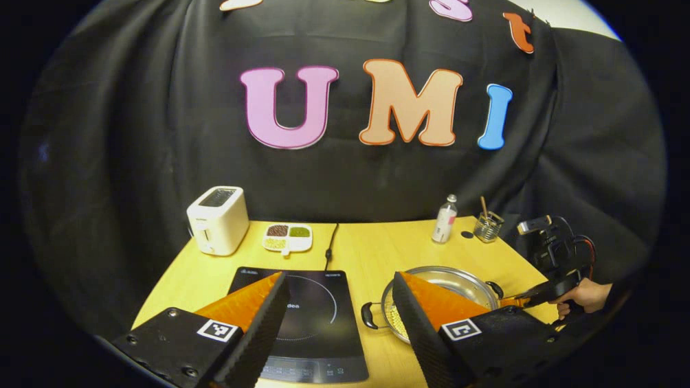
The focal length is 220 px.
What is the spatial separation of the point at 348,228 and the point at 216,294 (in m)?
0.493

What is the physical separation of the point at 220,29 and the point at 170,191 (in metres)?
0.682

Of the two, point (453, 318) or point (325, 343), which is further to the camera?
point (325, 343)

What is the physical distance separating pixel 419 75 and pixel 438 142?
0.846 ft

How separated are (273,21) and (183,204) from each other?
0.809 meters

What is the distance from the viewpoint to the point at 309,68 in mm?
518

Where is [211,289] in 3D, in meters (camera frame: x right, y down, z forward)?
(-0.330, 0.281, 0.427)

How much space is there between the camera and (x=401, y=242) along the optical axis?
0.687 metres

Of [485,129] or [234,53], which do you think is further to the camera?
[485,129]

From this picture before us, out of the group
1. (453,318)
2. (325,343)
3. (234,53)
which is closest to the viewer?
(453,318)

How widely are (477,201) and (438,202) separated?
0.202 metres

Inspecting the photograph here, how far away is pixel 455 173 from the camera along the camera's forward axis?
734 millimetres

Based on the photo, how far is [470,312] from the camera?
0.085 m

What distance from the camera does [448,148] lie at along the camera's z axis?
680 millimetres

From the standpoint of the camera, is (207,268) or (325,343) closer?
(325,343)

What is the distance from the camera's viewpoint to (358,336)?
1.033ft

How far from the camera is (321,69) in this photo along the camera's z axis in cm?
52.1

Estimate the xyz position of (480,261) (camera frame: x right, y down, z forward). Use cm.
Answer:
(43.1, 25.5, 57.4)

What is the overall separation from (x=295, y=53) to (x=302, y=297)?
0.710 metres

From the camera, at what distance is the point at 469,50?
502mm

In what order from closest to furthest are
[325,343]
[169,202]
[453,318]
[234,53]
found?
1. [453,318]
2. [325,343]
3. [234,53]
4. [169,202]

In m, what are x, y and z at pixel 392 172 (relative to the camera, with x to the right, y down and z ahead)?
(0.155, -0.078, 0.707)

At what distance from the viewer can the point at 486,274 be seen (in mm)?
514
